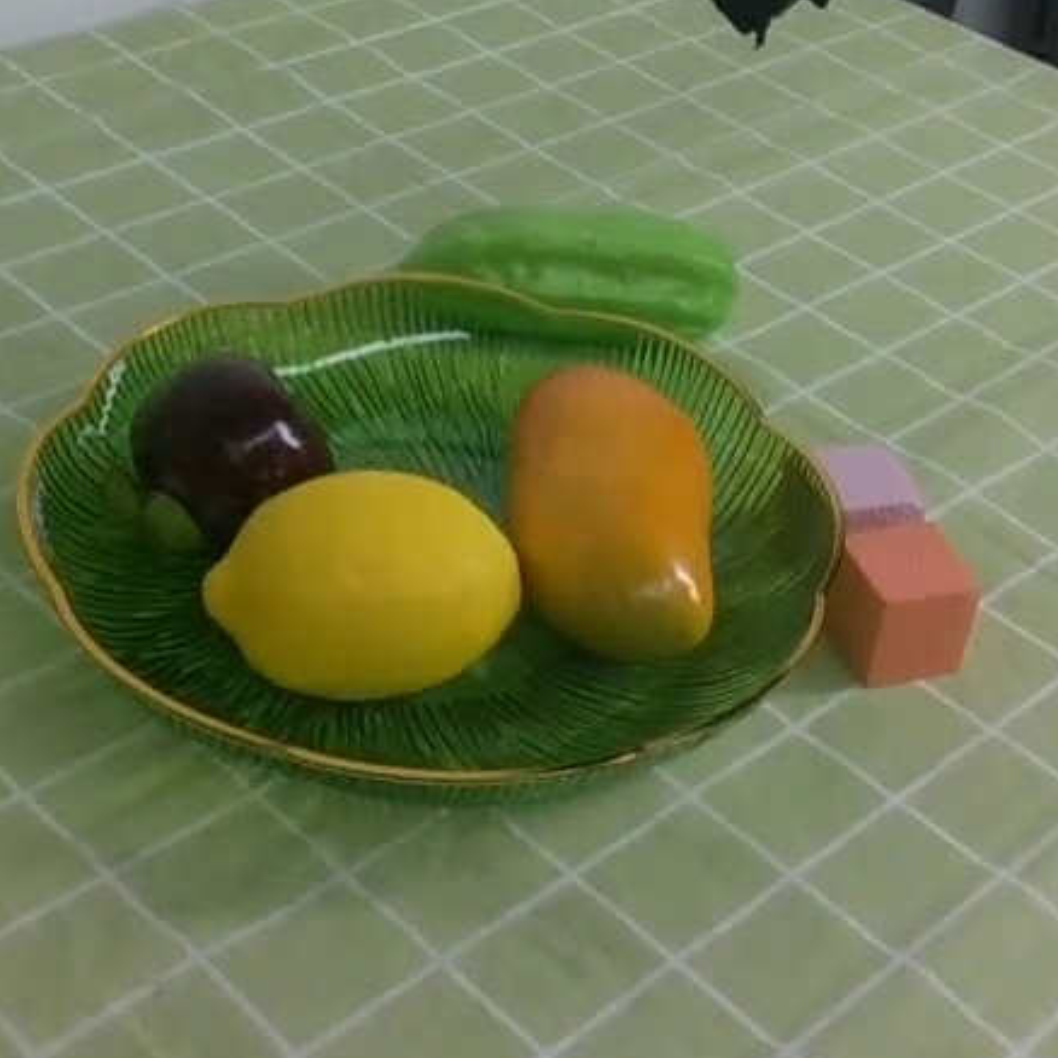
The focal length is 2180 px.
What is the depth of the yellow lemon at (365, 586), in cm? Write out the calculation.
Real span ≈ 7.2 cm
Endpoints: (271, 681), (459, 493)
Span in the image = √((459 − 271)² + (681 − 493)²) = 266 px
Depth = focal length × real span ÷ span in the image = 2180 × 7.2 ÷ 266 = 59.0 cm
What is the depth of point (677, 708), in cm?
60.3
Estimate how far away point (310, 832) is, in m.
0.574
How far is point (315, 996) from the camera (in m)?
0.531
